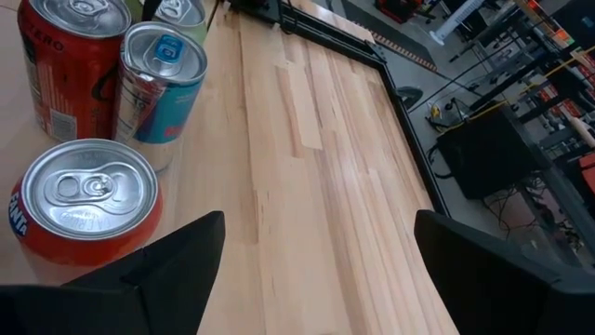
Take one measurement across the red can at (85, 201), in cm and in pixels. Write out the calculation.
True span ~ 6.1 cm
Edge pixels: (85, 140), (85, 265)
Apparent span = 265 - 140 = 125 px
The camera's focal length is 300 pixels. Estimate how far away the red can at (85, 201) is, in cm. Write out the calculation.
Distance = focal length * true span / apparent span = 300 * 6.1 / 125 = 14.6 cm
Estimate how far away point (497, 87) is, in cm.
296.8
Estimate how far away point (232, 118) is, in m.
0.44
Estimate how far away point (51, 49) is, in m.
0.18
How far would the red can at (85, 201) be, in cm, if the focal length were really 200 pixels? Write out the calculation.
Distance = focal length * true span / apparent span = 200 * 6.1 / 125 = 9.8 cm
